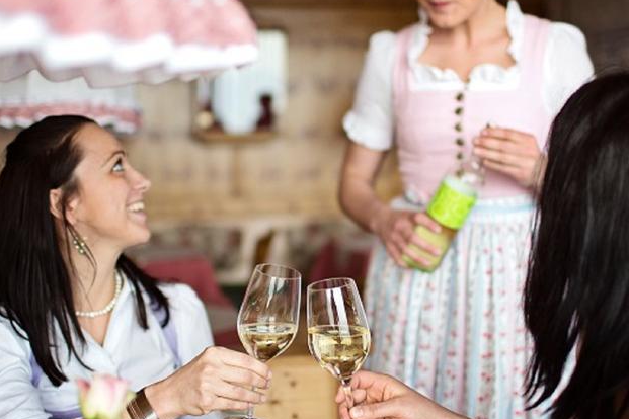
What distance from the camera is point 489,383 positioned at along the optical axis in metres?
1.99

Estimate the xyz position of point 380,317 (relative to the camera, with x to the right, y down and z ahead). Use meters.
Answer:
(0.17, 0.27, 2.22)

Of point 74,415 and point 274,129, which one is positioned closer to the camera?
point 74,415

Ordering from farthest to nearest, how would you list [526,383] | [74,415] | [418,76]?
1. [418,76]
2. [74,415]
3. [526,383]

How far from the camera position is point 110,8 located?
24.9 inches

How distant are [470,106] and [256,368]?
1046 millimetres

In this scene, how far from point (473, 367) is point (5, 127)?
1.81 m

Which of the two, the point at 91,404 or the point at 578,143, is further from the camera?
the point at 578,143

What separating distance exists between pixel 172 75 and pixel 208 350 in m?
0.56

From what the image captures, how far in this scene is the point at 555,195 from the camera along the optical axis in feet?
3.43

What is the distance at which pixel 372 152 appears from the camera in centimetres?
238

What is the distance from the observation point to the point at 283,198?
6.57 meters

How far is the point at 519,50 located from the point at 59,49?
1.63 m

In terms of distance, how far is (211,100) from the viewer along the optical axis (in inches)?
252

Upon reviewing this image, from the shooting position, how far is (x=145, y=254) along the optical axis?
5072mm

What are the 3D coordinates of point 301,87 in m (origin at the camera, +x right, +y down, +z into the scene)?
(-0.10, -0.90, 6.54)

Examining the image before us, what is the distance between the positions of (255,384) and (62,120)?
0.76 metres

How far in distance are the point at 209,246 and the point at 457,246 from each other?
435cm

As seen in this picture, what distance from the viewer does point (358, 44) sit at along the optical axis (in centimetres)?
658

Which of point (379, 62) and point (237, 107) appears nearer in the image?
point (379, 62)

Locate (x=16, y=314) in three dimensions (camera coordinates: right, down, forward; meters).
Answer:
(-0.56, 0.20, 1.68)

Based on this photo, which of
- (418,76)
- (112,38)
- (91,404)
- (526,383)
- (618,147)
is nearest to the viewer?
(112,38)

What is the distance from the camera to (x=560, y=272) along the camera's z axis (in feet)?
3.45
